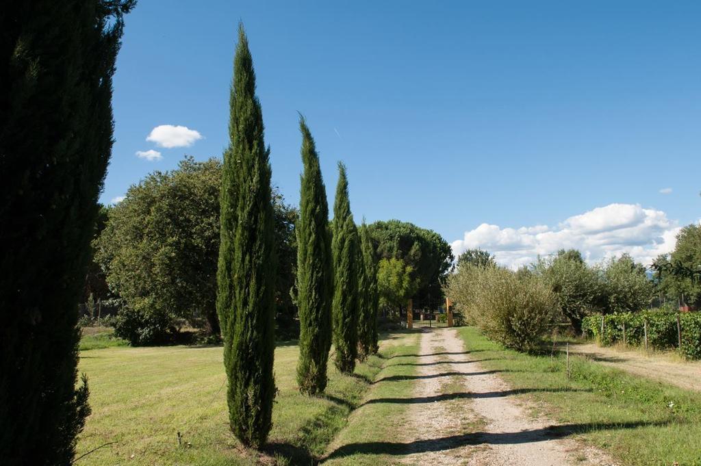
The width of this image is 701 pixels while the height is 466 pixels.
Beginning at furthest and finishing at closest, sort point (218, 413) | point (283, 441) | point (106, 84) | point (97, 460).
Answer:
point (218, 413)
point (283, 441)
point (97, 460)
point (106, 84)

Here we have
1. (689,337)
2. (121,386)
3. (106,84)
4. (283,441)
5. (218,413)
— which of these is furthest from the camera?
(689,337)

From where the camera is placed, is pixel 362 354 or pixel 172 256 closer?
pixel 362 354

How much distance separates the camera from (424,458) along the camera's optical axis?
6.51m

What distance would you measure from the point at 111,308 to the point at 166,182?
15.8 m

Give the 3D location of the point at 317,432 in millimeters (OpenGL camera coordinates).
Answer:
(-594, -3561, -8109)

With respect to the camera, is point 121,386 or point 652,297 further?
point 652,297

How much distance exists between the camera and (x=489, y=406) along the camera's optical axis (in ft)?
31.2

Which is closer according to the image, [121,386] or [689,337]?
[121,386]

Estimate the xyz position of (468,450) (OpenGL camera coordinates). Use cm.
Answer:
(174, -321, -669)

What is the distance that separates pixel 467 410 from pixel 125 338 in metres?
28.2

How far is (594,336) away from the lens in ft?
88.1

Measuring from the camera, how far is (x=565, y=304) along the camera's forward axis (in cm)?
3020

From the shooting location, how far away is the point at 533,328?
18.3 metres

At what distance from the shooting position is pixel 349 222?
15883mm

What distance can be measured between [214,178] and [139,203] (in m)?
5.07

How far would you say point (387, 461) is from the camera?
6.41 metres

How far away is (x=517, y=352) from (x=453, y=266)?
48.3 m

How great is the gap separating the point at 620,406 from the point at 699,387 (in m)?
4.92

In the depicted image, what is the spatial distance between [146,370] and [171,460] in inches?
483

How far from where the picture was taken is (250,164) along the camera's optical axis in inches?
302

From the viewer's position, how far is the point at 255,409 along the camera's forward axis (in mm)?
6781

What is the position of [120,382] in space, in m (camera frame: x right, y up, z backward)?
(-7.01, -4.54, -13.80)
